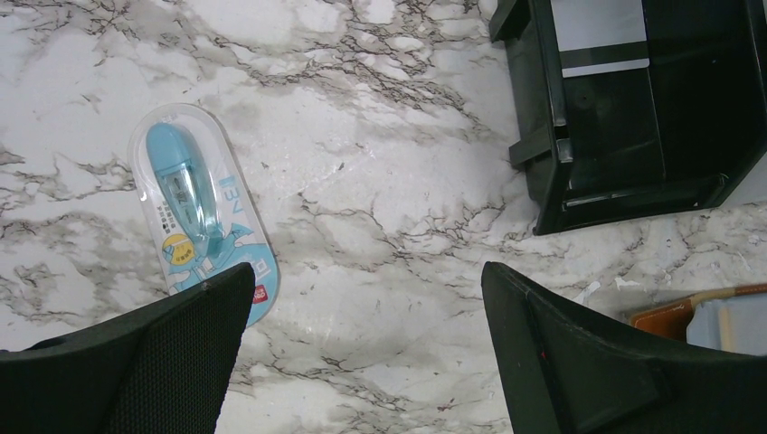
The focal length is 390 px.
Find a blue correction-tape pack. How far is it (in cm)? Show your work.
Location: (209, 237)
Edges: (152, 237), (249, 198)
Size in the image = sqrt((249 - 152)^2 + (237 - 198)^2) = 105 px
Real size: about 7.6 cm
Distance = focal length * real size / size in the image = 390 * 7.6 / 105 = 28.2 cm
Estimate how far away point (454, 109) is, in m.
0.282
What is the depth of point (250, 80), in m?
0.283
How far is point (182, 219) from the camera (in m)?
0.266
